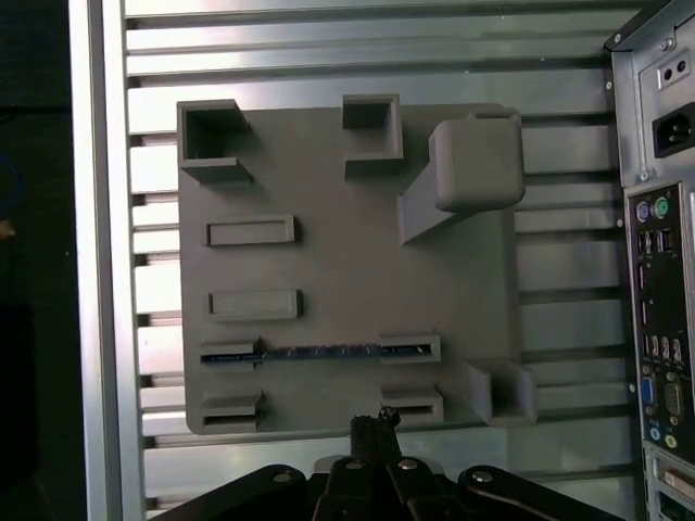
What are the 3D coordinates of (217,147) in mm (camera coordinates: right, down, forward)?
(-83, -77, 277)

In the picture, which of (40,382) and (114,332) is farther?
(40,382)

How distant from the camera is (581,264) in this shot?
0.288 meters

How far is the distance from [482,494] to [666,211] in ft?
0.743

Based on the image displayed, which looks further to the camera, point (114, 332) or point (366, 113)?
point (114, 332)

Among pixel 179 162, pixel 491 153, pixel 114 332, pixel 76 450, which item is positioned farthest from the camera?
pixel 76 450

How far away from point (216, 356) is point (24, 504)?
48.53 inches

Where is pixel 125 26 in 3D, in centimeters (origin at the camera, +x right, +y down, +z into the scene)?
(-14.9, -16.2, 28.7)

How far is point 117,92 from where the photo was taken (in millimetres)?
284

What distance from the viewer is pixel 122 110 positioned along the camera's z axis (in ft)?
0.931

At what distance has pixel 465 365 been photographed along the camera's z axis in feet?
0.890

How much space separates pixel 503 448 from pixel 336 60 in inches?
11.08

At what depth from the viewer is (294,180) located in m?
0.277

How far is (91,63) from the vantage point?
0.286 meters

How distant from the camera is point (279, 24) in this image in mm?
288

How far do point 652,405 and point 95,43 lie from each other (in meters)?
0.430

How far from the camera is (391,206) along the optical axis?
0.278 meters
